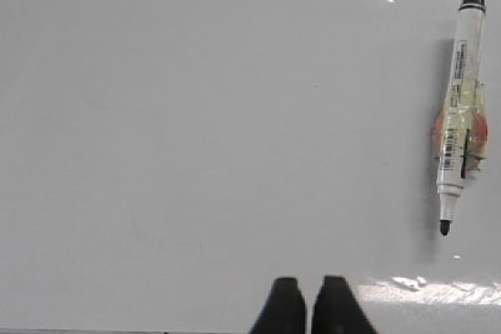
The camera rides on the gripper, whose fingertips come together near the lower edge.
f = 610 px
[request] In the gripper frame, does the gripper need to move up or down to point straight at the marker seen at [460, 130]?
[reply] down
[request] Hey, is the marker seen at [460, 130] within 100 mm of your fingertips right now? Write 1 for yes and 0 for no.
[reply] 0
